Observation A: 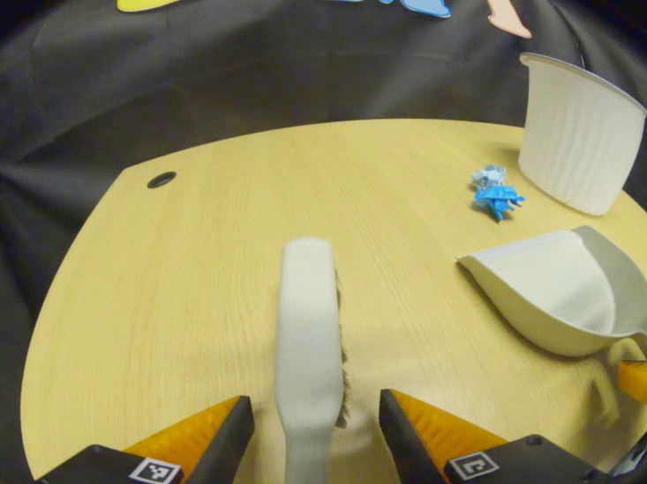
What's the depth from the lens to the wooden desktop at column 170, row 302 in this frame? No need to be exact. 22 centimeters
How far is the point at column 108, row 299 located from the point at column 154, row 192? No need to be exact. 22 centimeters
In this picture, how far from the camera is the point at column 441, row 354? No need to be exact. 18 centimeters
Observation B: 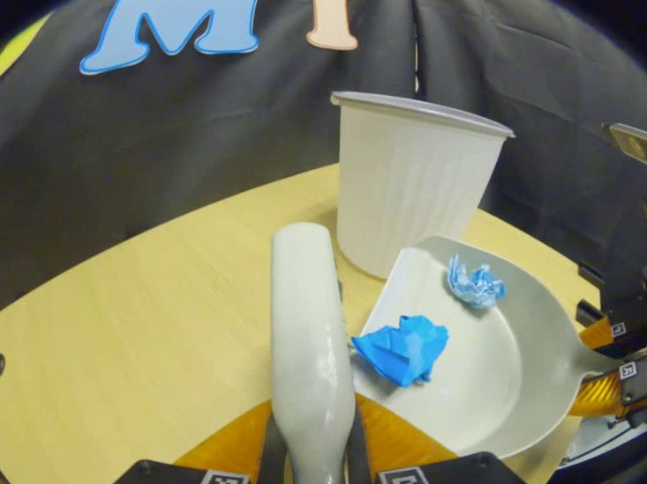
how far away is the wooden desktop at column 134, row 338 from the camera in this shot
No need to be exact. 27 centimeters
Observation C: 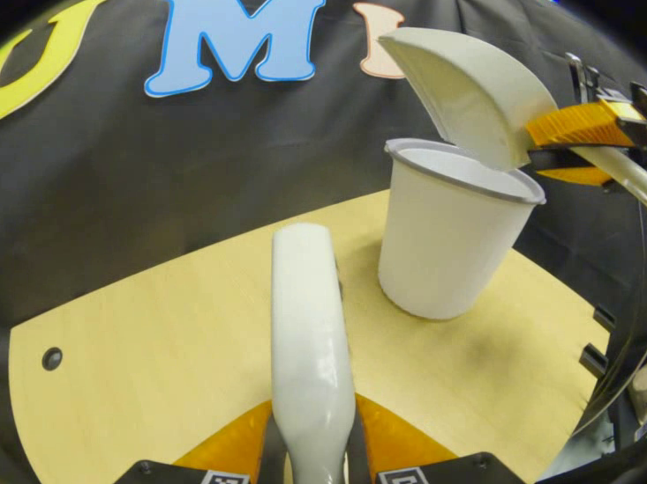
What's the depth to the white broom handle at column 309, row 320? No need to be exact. 13 centimeters
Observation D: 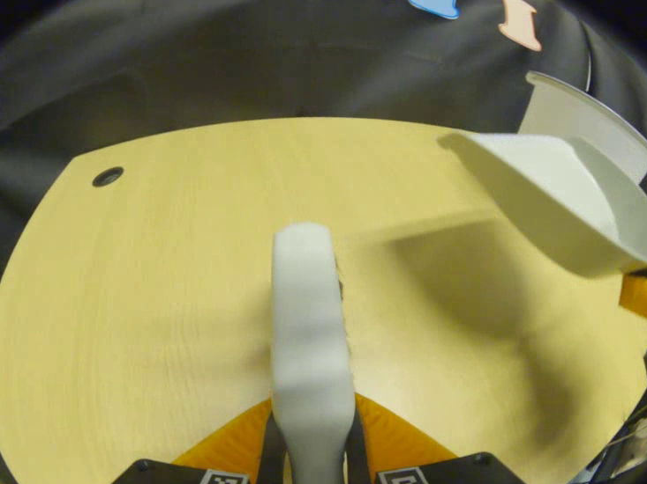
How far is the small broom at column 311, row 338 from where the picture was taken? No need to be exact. 12 centimeters
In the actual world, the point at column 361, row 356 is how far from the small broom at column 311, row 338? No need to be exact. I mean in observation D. 12 centimeters
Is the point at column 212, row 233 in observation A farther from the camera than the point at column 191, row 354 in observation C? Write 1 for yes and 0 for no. 0
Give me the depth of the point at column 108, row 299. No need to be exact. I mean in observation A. 22 centimeters
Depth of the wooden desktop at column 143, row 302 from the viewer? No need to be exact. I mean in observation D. 22 centimeters
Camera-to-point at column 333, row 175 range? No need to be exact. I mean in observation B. 67 centimeters
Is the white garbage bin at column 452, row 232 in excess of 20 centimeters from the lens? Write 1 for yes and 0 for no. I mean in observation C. 1
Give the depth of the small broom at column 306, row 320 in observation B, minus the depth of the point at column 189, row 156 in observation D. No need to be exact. -26 centimeters
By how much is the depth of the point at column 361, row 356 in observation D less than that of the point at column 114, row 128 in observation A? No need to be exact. 18 centimeters
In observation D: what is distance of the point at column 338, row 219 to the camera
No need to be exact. 32 centimeters
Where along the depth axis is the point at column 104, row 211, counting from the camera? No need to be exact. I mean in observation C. 39 centimeters
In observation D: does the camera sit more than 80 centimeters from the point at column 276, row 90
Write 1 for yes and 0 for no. 0
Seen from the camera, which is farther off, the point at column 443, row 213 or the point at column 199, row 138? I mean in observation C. the point at column 199, row 138
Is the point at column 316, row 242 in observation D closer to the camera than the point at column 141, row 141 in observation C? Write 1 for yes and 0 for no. 1
